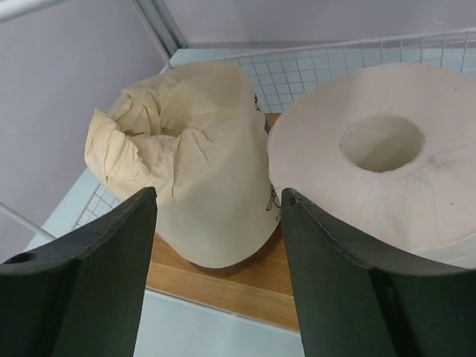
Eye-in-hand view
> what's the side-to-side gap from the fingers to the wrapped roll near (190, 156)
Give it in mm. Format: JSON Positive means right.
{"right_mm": -14}
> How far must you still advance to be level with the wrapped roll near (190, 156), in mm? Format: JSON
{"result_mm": 34}
